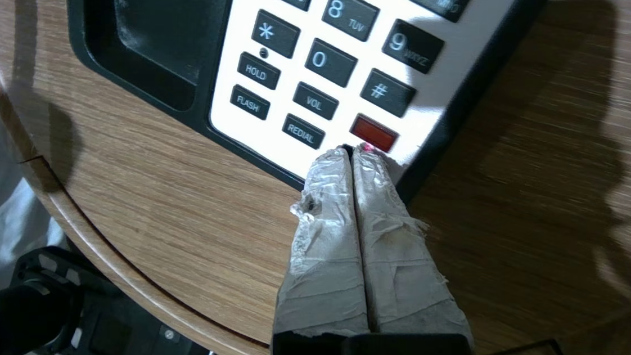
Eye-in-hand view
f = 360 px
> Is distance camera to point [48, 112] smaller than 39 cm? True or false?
true
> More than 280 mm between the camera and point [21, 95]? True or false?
false
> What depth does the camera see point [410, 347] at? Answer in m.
approximately 0.063 m
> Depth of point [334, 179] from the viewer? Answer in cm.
approximately 10.6 cm
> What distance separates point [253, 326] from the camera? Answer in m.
approximately 0.208 m
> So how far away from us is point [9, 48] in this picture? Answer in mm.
approximately 192 mm
